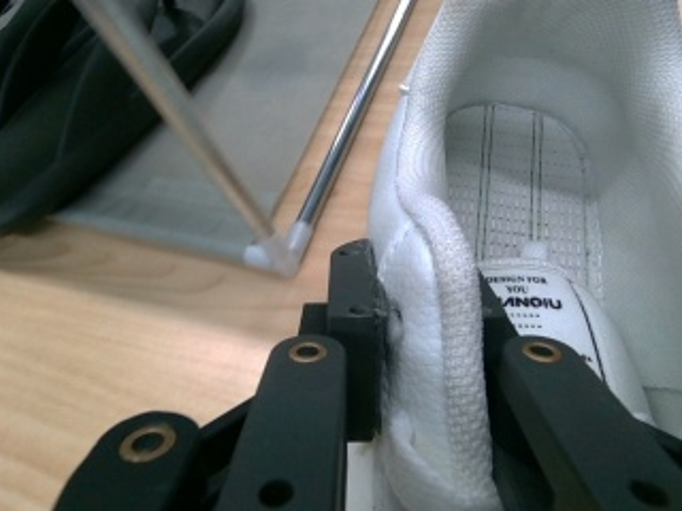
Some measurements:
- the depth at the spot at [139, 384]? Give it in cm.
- Depth: 23.6 centimetres.
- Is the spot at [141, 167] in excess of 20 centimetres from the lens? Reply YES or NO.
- YES.
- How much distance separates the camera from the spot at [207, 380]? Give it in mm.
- Close to 226 millimetres.
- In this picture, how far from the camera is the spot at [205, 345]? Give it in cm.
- It's about 23.6 centimetres away.
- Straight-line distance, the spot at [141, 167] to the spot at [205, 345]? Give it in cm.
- Estimated: 14.3 centimetres.
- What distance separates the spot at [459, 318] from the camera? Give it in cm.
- It's roughly 7.6 centimetres from the lens.
